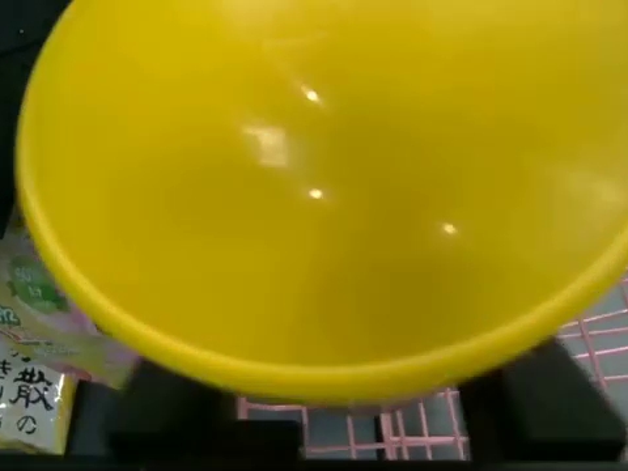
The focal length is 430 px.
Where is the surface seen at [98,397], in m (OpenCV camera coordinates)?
(-0.192, 0.145, 0.379)

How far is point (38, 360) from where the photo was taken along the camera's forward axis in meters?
0.311

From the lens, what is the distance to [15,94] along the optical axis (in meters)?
0.360

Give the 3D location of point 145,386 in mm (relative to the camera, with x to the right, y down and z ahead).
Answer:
(-31, 28, 78)

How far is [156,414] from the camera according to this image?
0.072 m

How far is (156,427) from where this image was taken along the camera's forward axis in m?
0.070

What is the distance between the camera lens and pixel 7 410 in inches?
14.90

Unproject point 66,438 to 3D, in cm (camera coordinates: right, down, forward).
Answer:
(-21.7, 17.8, 37.1)

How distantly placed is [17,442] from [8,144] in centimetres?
27.9

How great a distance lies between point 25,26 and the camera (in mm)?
307

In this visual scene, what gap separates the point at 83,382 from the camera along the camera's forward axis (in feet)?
1.267

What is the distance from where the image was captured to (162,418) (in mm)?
72

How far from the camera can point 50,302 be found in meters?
0.210
